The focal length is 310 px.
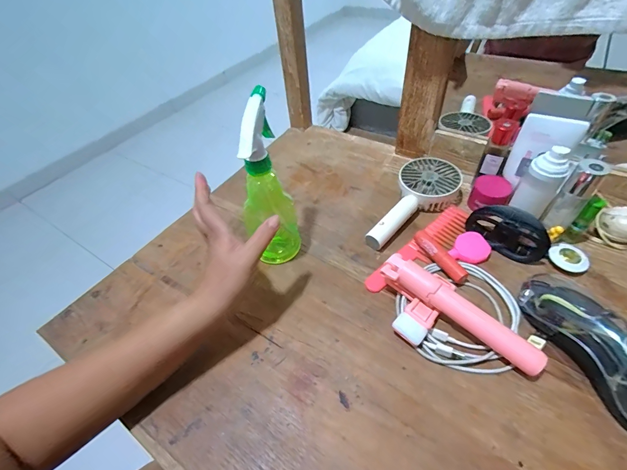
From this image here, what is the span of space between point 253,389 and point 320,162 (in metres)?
0.415

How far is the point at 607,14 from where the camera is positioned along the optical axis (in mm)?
323

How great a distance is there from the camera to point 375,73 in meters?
1.374

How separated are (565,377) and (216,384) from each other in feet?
1.210

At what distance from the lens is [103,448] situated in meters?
0.513

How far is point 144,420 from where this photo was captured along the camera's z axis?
0.320 meters

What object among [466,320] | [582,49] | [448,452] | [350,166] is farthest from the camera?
[582,49]

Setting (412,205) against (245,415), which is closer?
(245,415)

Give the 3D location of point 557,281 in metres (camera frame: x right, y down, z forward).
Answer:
(0.298, 0.057, 0.380)

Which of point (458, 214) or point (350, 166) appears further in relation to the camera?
point (350, 166)

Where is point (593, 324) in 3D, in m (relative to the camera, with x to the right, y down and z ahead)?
(0.285, 0.092, 0.316)

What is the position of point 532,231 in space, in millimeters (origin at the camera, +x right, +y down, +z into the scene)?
(285, -4, 403)

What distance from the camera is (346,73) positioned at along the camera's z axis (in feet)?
4.588

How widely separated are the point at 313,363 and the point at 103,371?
20.5 cm

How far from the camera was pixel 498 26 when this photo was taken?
378 millimetres

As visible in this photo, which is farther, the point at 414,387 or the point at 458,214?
the point at 458,214

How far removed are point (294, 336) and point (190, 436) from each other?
0.470 ft

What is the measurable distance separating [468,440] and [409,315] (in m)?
0.126

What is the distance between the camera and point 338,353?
0.354m

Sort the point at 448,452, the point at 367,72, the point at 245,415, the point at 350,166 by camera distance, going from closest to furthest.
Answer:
1. the point at 448,452
2. the point at 245,415
3. the point at 350,166
4. the point at 367,72

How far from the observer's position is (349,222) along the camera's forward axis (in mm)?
495

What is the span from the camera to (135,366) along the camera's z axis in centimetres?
30.0

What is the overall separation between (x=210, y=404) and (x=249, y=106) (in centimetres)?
32.2
